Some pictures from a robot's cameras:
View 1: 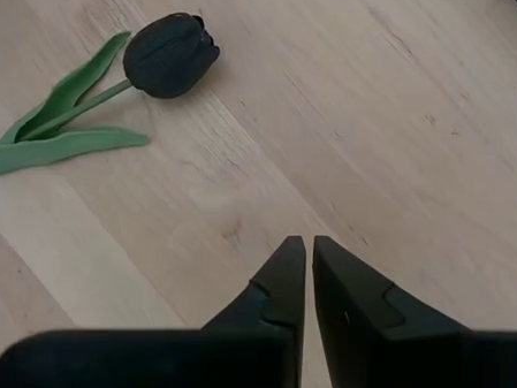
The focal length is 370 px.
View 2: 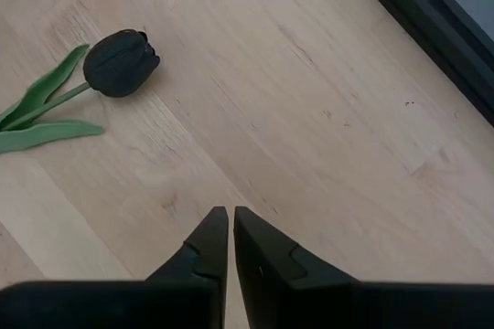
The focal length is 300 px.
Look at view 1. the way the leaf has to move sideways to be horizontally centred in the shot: right.
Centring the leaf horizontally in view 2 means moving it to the right.
